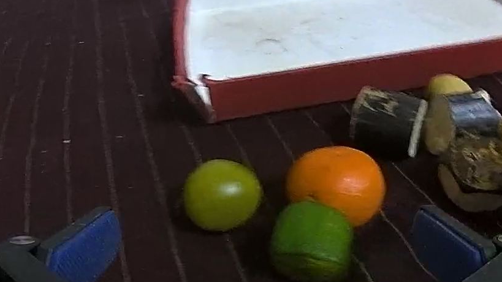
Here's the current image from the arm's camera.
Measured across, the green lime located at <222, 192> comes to 3.6 cm.
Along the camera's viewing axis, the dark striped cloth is 31.3 cm out.
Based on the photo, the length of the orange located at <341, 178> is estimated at 4.3 cm.
